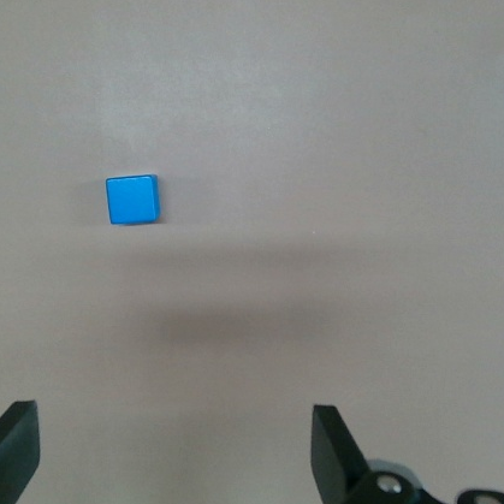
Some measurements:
As seen by the hand camera, should the hand move up or down to line up on the blue block near (132, 195)? Format: JSON Answer: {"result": "up"}
How much do the fingers need to go left or right to get in line with the blue block near (132, 195)? I need it in meters. Format: JSON Count right as positive. Answer: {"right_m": -0.068}
At what distance from the camera does the blue block near (132, 195) appear? I need it in meters. Format: JSON Answer: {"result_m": 0.498}
